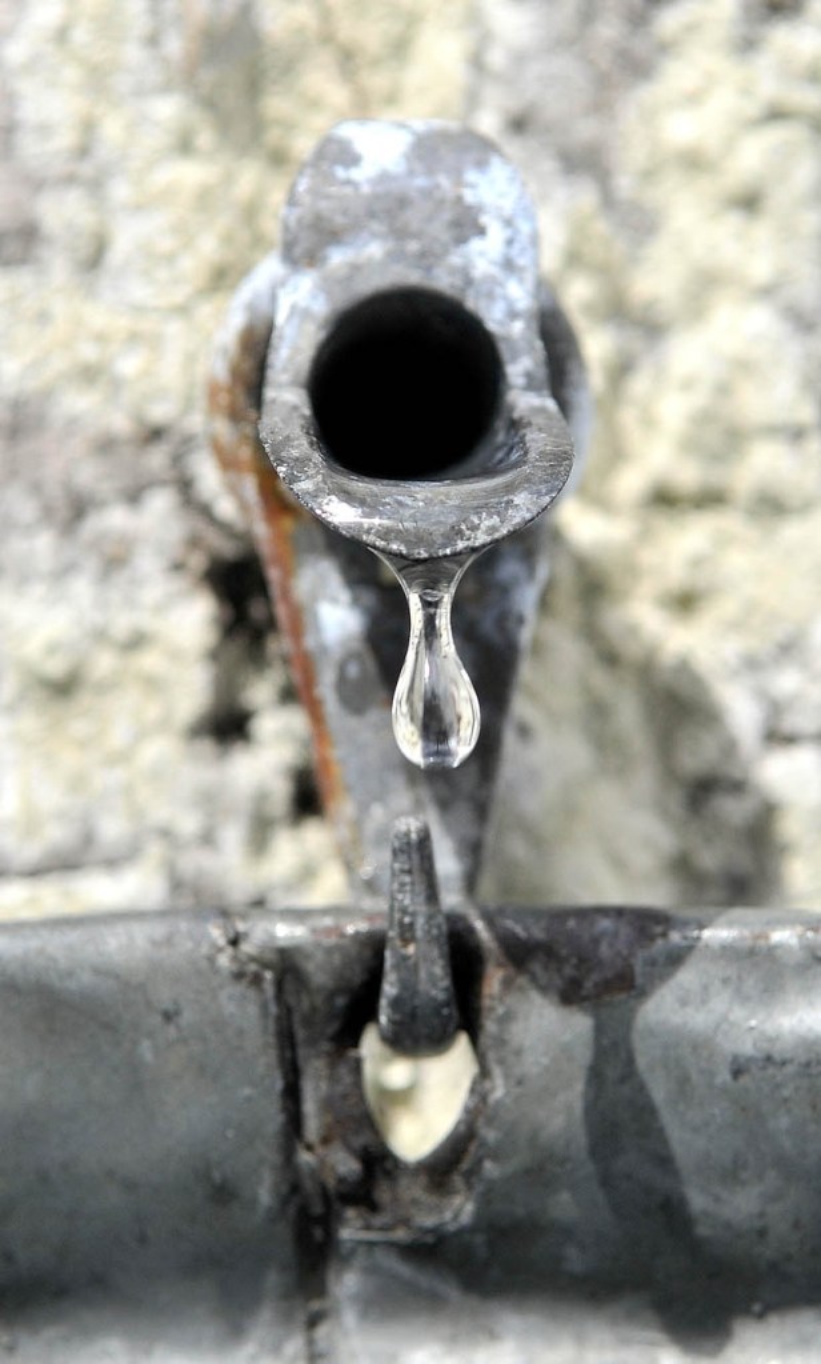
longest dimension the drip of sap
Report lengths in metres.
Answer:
About 0.014 m.
